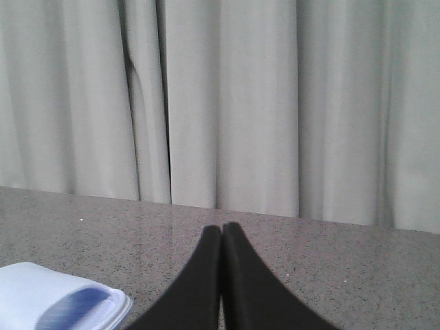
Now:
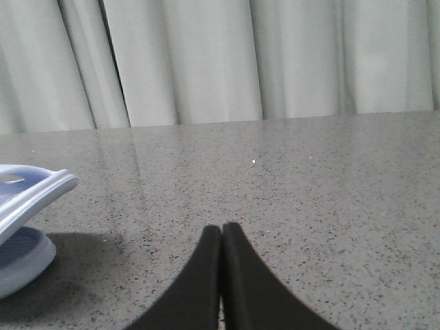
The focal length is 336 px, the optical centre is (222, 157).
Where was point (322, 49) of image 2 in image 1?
[364, 162]
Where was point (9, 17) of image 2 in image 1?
[84, 94]
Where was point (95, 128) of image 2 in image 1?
[139, 200]
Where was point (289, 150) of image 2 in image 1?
[324, 266]
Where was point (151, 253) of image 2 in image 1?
out of view
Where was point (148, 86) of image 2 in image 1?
[194, 170]
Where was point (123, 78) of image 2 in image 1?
[173, 159]
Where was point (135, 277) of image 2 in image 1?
out of view
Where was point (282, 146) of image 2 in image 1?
[317, 259]
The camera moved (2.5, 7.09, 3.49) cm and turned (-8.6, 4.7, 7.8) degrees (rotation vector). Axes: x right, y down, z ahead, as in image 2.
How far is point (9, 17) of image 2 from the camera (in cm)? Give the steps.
Same point in image 1: (84, 94)
Lens distortion: small
Corrected for the turn = (84, 94) rotated by (8.6, -4.7, -7.8) degrees = (33, 60)
Shift in y = 60 - 17 = 43 px
Pixels from centre = 60 - 157 = -97 px
Depth = (focal length * move down - pixels from centre * move ahead) / shift = (336 * 7.09 - (-97) * 3.49) / 43 = (2382.24 - (-338.53)) / 43 = 2720.77 / 43 = 63.3 cm
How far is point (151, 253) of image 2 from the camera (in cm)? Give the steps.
Same point in image 1: out of view, so can't triangulate
Depth by eye ~ 27.8 cm
